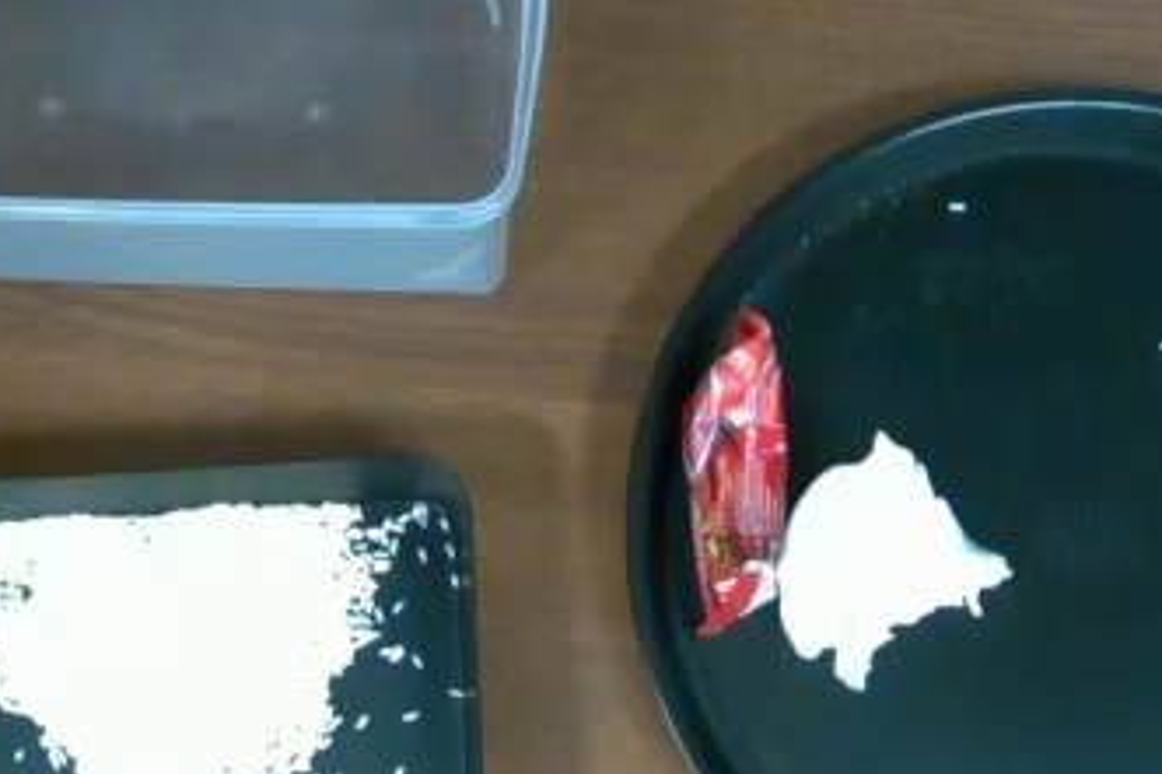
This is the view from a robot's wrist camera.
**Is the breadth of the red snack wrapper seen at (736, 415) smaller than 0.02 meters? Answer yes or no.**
No

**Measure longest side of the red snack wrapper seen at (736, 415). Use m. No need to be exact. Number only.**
0.10

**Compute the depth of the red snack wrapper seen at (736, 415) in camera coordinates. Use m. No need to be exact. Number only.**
0.42

